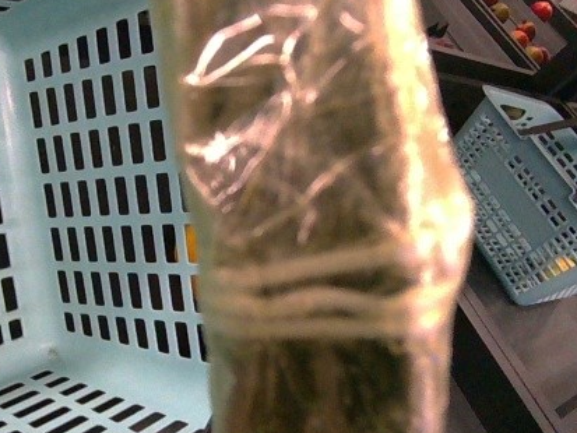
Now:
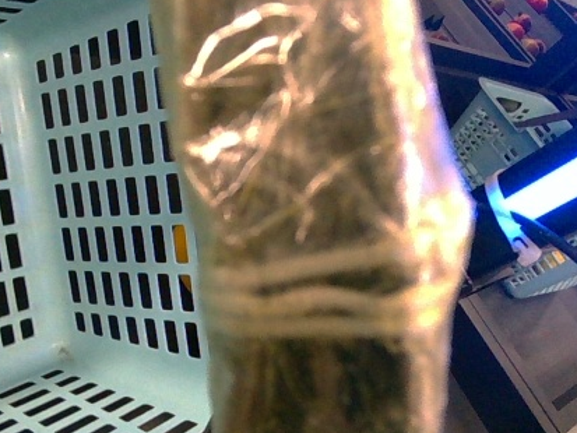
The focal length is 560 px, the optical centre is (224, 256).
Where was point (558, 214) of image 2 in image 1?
moved
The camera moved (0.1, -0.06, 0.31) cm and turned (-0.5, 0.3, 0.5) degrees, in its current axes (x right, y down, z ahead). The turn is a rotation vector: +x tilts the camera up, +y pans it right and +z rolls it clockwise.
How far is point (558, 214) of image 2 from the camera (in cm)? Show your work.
Match in image 1: it moved, so can't triangulate
Depth: about 31.4 cm
